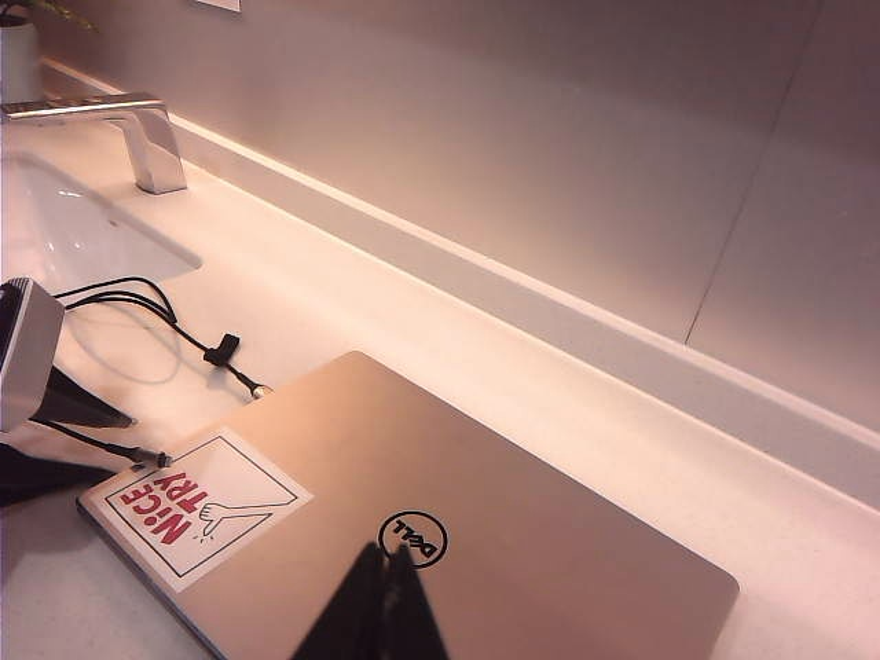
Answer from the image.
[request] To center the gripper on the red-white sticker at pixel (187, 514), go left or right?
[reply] left
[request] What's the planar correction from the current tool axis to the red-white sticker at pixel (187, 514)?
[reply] left: 14 cm and down: 20 cm
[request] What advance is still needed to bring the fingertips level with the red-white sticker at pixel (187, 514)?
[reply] 19 cm
